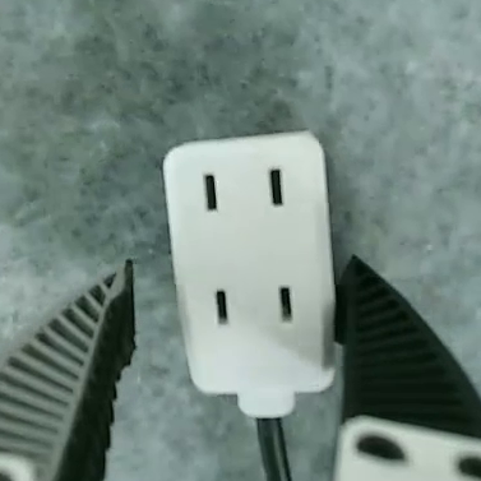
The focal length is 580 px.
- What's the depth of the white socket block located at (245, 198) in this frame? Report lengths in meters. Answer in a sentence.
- The white socket block located at (245, 198) has a depth from the camera of 0.100 meters.
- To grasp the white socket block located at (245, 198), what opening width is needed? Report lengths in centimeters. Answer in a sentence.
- From the image, the width of the white socket block located at (245, 198) is estimated at 2.7 centimeters.
